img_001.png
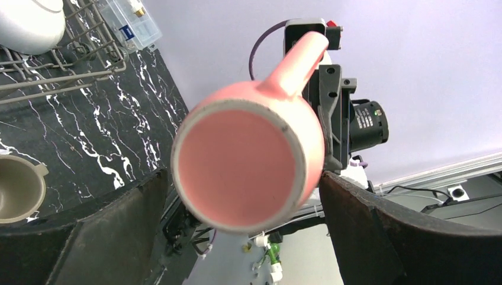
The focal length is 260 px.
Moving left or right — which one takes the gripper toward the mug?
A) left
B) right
A)
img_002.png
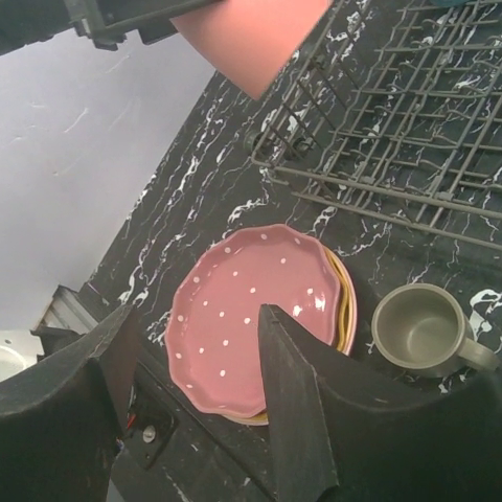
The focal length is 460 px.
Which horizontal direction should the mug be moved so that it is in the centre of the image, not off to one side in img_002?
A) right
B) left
B)
